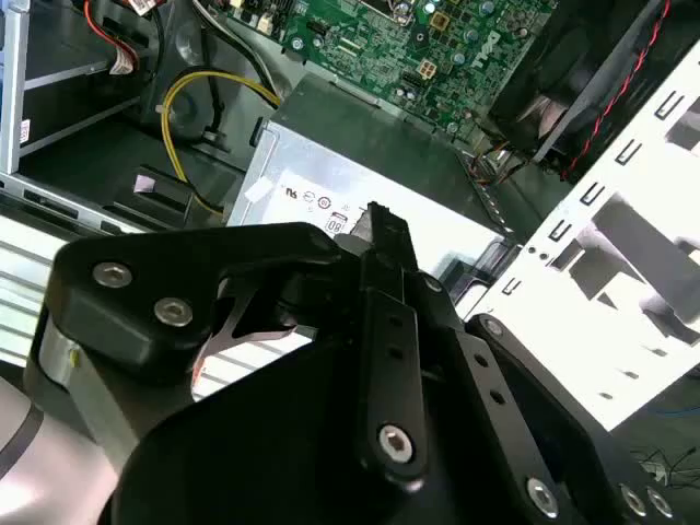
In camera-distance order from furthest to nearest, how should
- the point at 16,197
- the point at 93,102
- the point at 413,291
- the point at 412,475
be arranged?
the point at 93,102
the point at 16,197
the point at 413,291
the point at 412,475

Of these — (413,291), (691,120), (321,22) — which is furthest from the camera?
(691,120)

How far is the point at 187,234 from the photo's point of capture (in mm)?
95

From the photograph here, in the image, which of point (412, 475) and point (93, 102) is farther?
point (93, 102)

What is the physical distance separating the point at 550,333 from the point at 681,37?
13.59 inches

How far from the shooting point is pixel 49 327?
75 mm

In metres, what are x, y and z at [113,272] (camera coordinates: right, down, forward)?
(-0.042, 0.002, 0.077)

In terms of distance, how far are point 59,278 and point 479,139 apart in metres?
0.30

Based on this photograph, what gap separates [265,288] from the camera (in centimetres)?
10.5

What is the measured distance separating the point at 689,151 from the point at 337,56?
293mm

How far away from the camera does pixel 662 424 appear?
1.73 m

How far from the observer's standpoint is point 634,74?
178mm

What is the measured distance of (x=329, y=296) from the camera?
0.372ft

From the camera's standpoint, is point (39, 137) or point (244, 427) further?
point (39, 137)

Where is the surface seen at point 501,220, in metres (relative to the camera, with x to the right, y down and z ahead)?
(0.086, -0.022, 0.245)

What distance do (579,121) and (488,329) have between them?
12.7 cm

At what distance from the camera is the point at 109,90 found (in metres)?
0.28

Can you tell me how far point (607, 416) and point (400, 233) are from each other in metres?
0.53

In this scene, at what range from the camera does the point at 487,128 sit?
30.7 cm

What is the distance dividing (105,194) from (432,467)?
0.25 meters

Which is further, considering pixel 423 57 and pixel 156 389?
pixel 423 57

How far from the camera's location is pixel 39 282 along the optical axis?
9.46 inches

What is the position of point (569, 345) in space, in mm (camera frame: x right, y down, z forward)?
(241, 94, 470)
